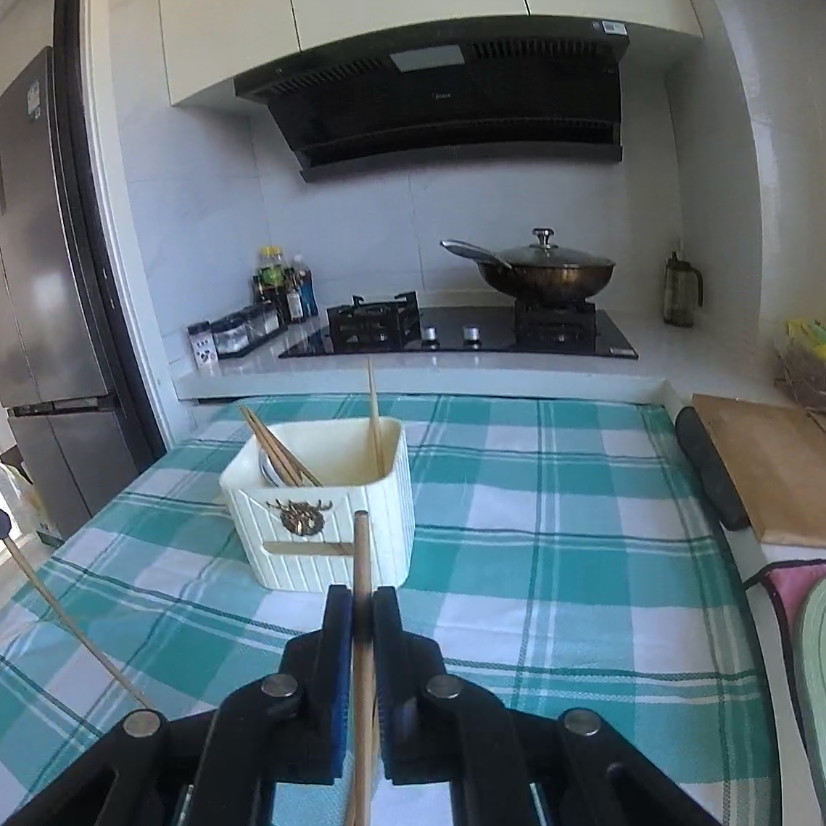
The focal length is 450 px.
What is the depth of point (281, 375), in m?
0.880
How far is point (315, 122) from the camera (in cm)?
89.3
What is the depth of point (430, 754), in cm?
6.5
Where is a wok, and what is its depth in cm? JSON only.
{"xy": [541, 273], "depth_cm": 75.2}
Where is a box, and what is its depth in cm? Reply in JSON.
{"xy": [295, 535], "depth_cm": 39.4}
